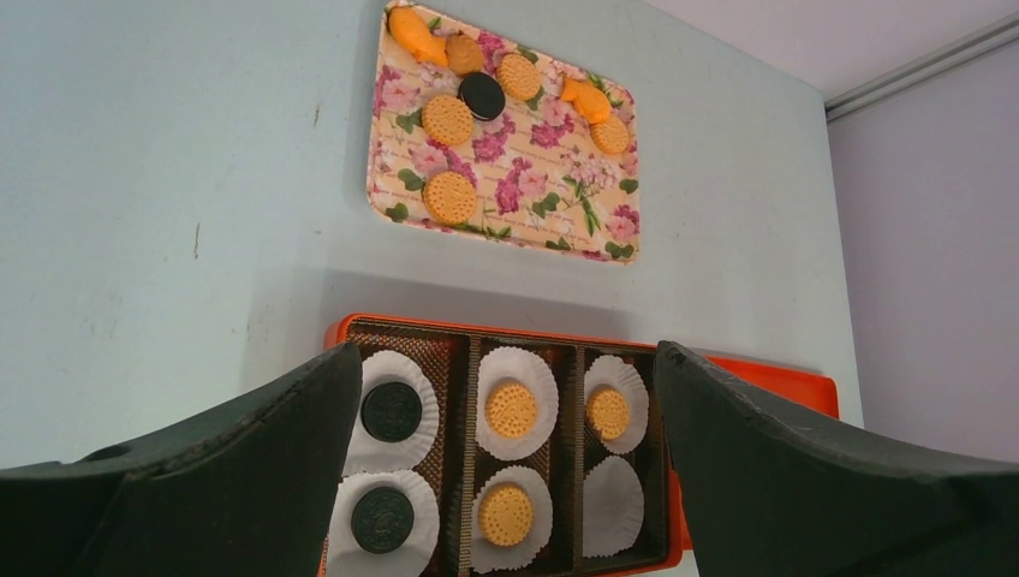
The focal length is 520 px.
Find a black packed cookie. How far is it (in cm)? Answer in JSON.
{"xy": [482, 95], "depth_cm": 49.4}
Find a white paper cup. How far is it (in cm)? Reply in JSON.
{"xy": [373, 456], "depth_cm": 39.1}
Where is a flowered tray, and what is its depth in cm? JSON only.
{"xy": [556, 189], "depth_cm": 53.3}
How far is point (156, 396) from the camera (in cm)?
34.0
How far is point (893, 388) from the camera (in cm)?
77.2
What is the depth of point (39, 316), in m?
0.317
